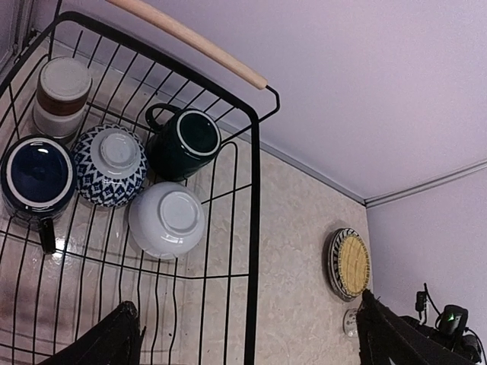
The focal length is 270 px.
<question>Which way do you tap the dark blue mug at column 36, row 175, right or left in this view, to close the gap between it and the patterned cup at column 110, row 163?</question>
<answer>Right.</answer>
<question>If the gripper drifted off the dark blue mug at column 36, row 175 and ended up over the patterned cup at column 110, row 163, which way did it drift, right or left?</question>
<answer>Right.</answer>
